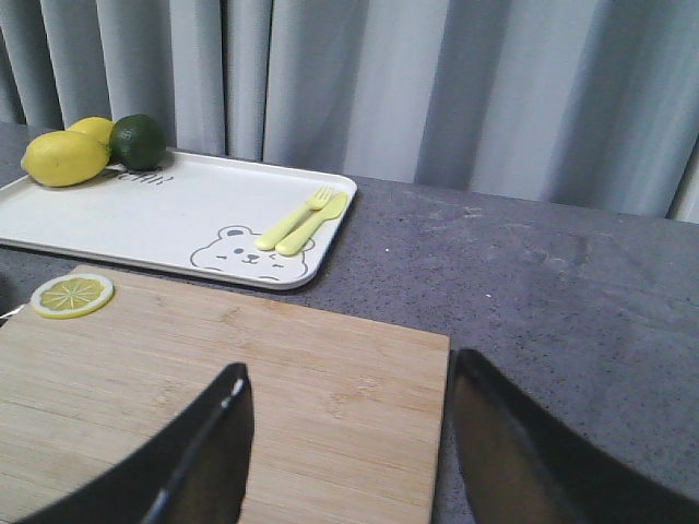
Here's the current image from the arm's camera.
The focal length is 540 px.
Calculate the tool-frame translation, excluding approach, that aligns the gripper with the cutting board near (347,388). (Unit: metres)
0.003 metres to the left and 0.144 metres down
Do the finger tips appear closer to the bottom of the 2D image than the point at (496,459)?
no
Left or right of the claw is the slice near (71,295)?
left
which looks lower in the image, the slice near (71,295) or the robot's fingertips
the robot's fingertips
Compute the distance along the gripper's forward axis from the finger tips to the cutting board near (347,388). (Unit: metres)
~0.209 metres
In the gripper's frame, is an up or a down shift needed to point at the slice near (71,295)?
down
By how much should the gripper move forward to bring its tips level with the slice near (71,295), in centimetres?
~29.0 centimetres
